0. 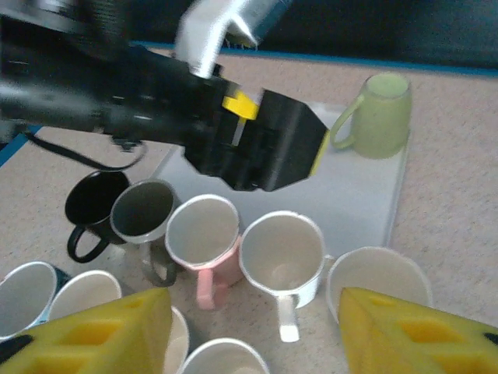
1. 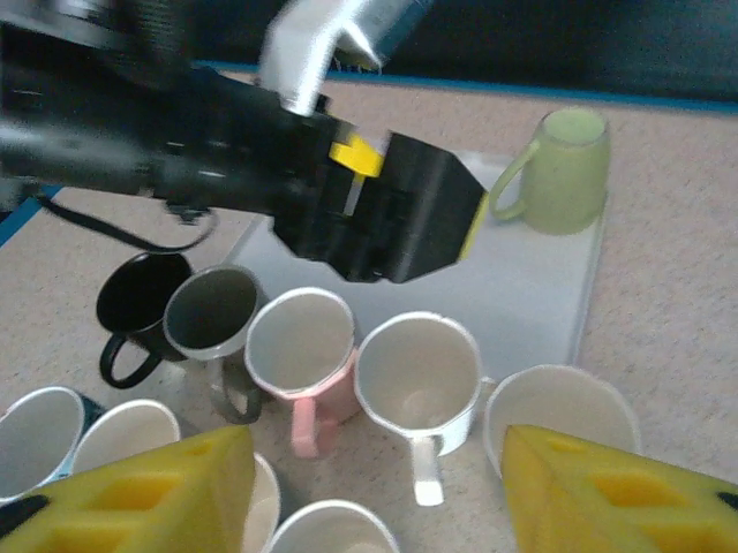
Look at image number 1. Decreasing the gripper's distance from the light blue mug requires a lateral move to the left.
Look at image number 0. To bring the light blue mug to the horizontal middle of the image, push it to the right.
